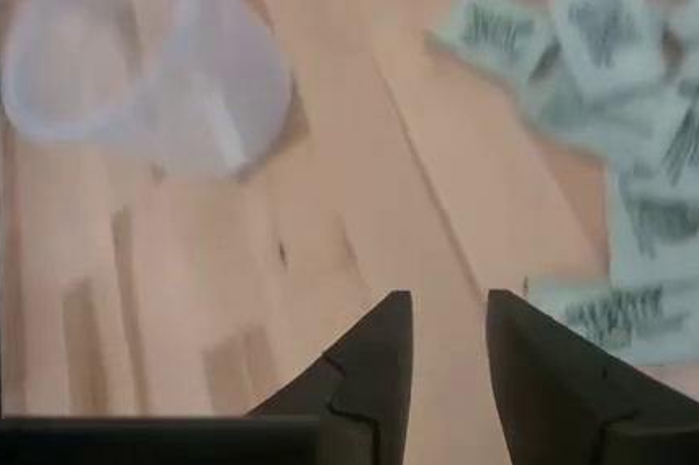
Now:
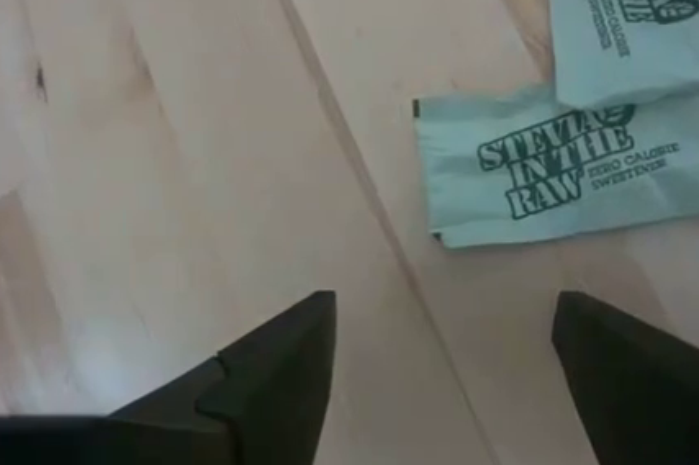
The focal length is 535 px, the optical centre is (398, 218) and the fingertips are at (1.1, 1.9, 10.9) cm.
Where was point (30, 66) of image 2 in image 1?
[275, 247]
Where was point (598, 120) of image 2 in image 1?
[640, 297]
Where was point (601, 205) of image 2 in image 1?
[643, 350]
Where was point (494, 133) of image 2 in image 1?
[576, 300]
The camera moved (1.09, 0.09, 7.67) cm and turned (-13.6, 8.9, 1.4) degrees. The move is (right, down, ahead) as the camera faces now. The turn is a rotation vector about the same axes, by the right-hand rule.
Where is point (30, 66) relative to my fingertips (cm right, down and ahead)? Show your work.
Match in image 1: (275, 247)
Lens distortion: small
Corrected for the turn = (275, 247) rotated by (13.6, -8.9, -1.4) degrees = (180, 121)
Shift in x = 180 − 30 = 150 px
Pixels from centre = 180 − 398 = -218 px
Depth = (focal length × move right − pixels from centre × move ahead) / shift = (535 × 1.09 − (-218) × 7.67) / 150 = (583.15 − (-1672.06)) / 150 = 2255.21 / 150 = 15.0 cm
Right of the camera ≈ -10.5 cm
Down from the camera ≈ -4.3 cm
From the fingertips = (right, down, depth) − fingertips = (-10.5, -4.3, 15.0) − (1.1, 1.9, 10.9) = (-11.6, -6.2, 4.1) cm
Between the fingers? no
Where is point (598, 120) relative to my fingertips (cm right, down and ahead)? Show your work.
Match in image 1: (640, 297)
Lens distortion: small
Corrected for the turn = (640, 297) rotated by (13.6, -8.9, -1.4) degrees = (545, 164)
Shift in x = 545 − 598 = -53 px
Pixels from centre = 545 − 398 = 147 px
Depth = (focal length × move right − pixels from centre × move ahead) / shift = (535 × 1.09 − 147 × 7.67) / (-53) = (583.15 − 1127.49) / (-53) = -544.34 / (-53) = 10.3 cm
Right of the camera = (x − centre x) × depth / focal length = (598 − 398) × 10.3 / 535 = 3.9 cm
Down from the camera = (y − centre y) × depth / focal length = (120 − 218) × 10.3 / 535 = -1.9 cm
From the fingertips = (right, down, depth) − fingertips = (3.9, -1.9, 10.3) − (1.1, 1.9, 10.9) = (2.8, -3.8, -0.6) cm
Between the fingers? no
